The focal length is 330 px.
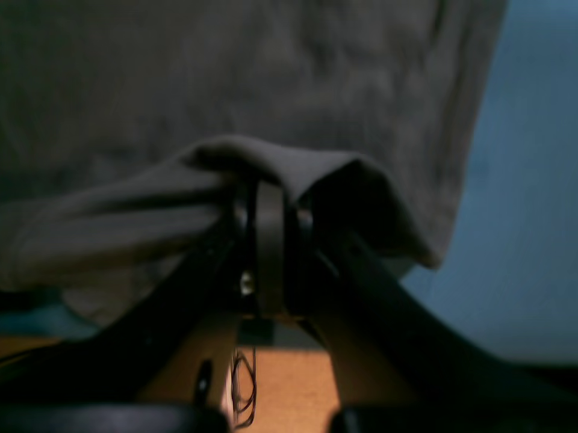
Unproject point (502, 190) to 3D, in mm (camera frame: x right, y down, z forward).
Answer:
(101, -12, 158)

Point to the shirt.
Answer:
[281, 159]

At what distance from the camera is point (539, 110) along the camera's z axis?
0.515ft

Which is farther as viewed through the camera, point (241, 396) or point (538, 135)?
point (241, 396)

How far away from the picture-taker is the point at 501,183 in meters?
0.158

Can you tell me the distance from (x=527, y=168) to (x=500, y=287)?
0.189 ft

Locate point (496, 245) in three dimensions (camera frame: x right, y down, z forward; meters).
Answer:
(0.098, 0.014, 0.158)

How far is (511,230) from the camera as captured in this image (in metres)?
0.157

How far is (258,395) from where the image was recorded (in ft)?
2.989

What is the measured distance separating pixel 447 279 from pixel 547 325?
4.8cm

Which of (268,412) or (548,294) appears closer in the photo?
(548,294)

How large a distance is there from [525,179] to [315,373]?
85.5 cm

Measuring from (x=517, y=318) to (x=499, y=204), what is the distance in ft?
0.175

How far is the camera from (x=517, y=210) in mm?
157

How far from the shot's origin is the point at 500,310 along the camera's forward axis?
156 millimetres

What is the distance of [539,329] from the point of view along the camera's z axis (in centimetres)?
15.3

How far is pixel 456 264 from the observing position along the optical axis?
16.0cm
